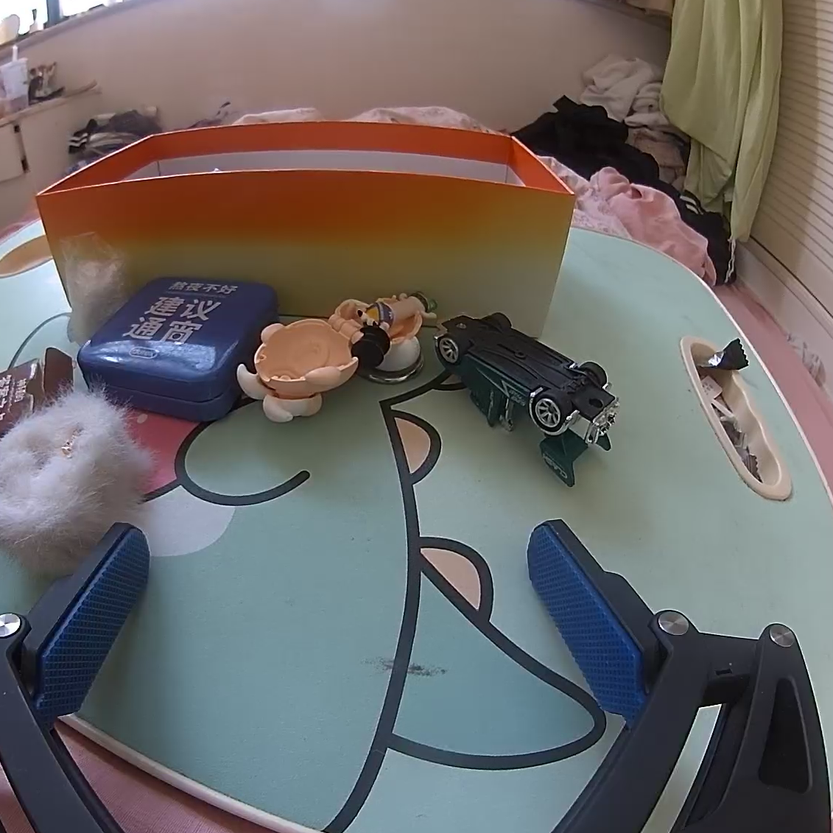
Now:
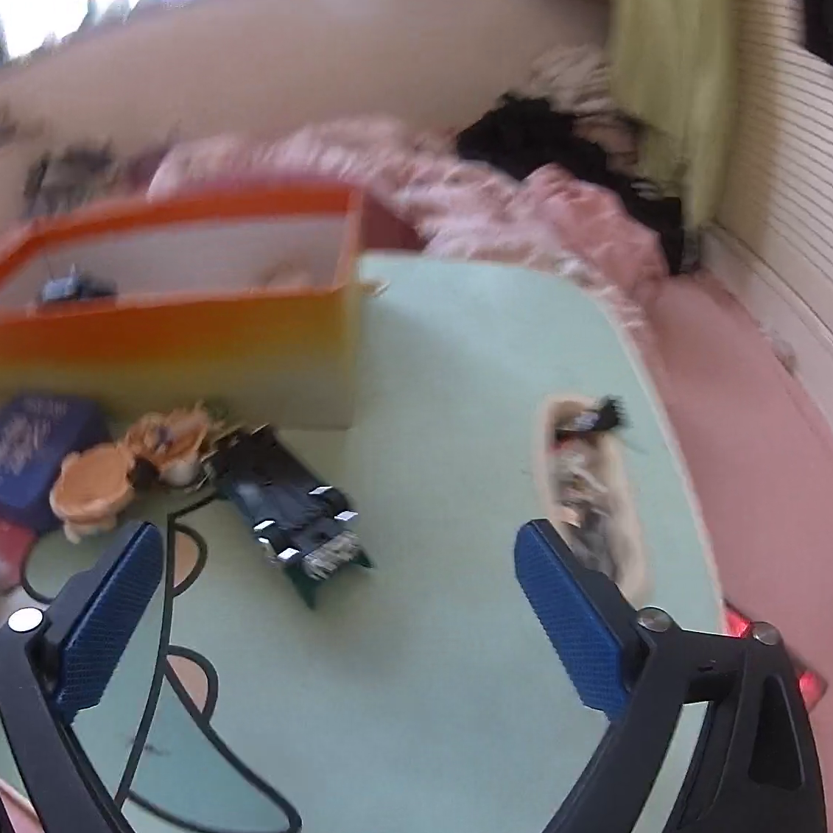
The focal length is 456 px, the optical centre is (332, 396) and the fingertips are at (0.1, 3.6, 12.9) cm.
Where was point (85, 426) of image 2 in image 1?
[266, 308]
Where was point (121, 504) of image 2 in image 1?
[342, 379]
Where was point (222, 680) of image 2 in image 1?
[492, 569]
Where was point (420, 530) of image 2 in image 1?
[625, 425]
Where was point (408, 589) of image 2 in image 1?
[634, 472]
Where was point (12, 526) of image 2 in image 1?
[154, 417]
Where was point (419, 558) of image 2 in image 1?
[634, 447]
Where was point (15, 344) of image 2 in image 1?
[163, 219]
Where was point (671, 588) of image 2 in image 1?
[803, 496]
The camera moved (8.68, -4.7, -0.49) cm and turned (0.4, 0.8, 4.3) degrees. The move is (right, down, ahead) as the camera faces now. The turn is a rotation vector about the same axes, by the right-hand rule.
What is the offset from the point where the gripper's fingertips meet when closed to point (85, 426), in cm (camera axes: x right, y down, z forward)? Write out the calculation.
In image 1: (266, 308)
Lens distortion: too large to triangulate
Depth by eye ≈ 20.3 cm
Right of the camera ≈ -12.3 cm
Down from the camera ≈ 1.5 cm
Offset = (right, down, depth) − fingertips = (-12.3, 1.5, 20.3) − (0.1, 3.6, 12.9) = (-12.4, -2.1, 7.4) cm
Between the fingers? no
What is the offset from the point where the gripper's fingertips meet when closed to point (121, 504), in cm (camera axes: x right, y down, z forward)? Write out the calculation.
In image 1: (342, 379)
Lens distortion: too large to triangulate
Depth by eye ≈ 17.2 cm
Right of the camera ≈ -8.8 cm
Down from the camera ≈ 4.5 cm
Offset = (right, down, depth) − fingertips = (-8.8, 4.5, 17.2) − (0.1, 3.6, 12.9) = (-8.9, 0.9, 4.3) cm
Between the fingers? no
